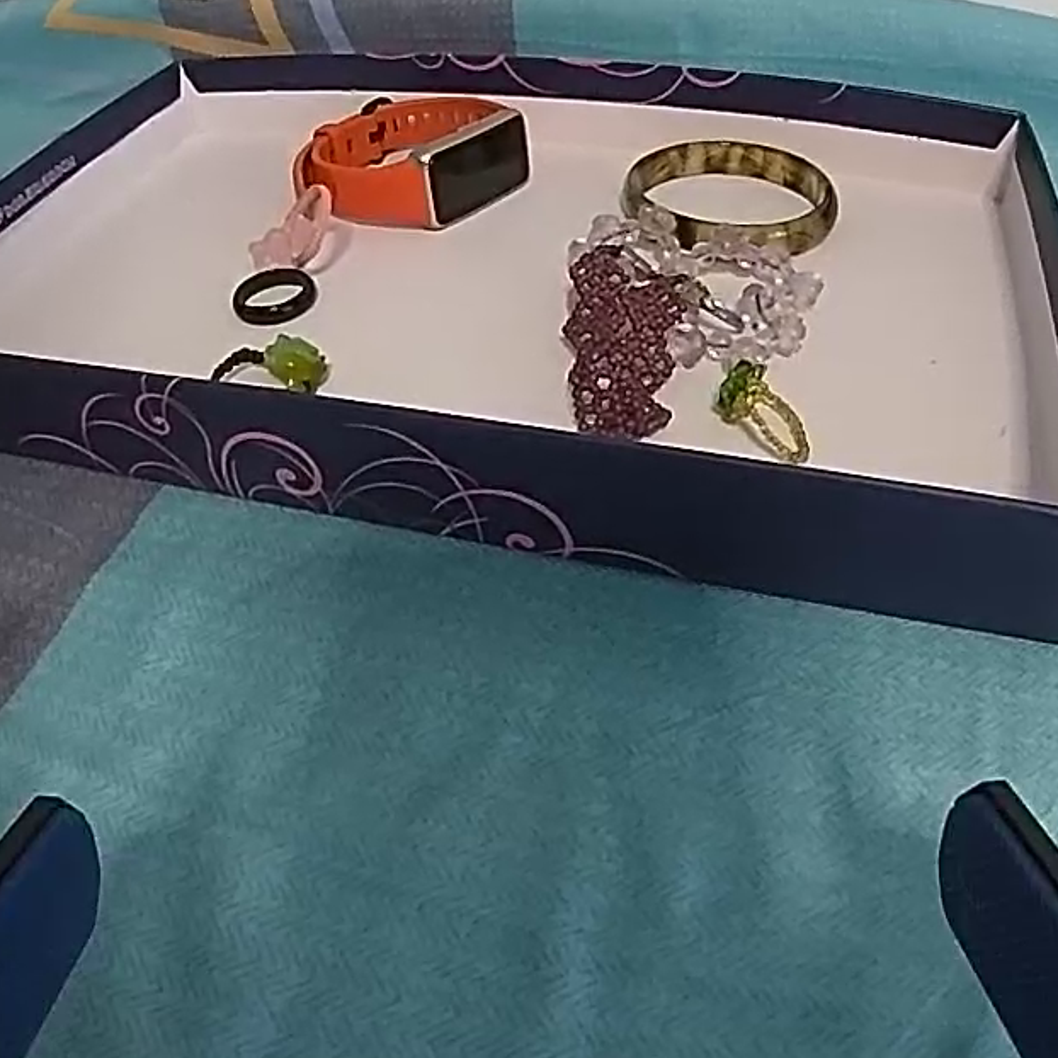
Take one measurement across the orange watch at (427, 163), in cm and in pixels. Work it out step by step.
Actual size ≈ 7.0 cm
Edge pixels: (295, 163), (529, 163)
Size in the image = 529 − 295 = 234 px
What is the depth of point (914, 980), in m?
0.13
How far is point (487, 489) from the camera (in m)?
0.19
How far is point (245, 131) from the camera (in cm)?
35.2
